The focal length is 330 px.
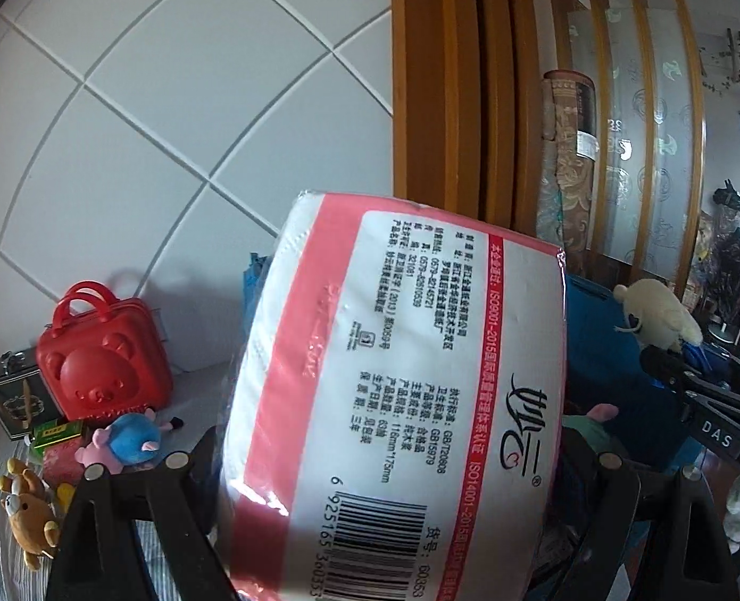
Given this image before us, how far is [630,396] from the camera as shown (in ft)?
0.963

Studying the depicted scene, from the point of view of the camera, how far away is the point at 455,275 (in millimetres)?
84

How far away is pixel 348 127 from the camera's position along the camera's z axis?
71.3 cm

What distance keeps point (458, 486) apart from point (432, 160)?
0.776 m

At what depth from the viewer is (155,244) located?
1.956ft

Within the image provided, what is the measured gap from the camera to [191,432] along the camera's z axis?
0.540 metres

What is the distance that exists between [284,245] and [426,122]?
736 mm

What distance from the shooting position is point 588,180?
932 millimetres

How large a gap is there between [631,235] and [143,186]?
162.2 cm

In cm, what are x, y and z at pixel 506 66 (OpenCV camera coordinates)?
(36.3, -65.0, 67.2)

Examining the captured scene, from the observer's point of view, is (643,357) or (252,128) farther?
(252,128)

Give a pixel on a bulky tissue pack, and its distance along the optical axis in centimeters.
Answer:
[392, 401], 7.2 centimeters

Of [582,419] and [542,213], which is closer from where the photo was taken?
[582,419]

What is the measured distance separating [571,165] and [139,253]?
1306 millimetres

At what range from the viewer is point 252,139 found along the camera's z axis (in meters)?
0.621

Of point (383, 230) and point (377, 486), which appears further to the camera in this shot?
point (383, 230)

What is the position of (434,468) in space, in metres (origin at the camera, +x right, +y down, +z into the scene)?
(0.014, 0.038, 0.066)

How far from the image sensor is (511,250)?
3.46 inches
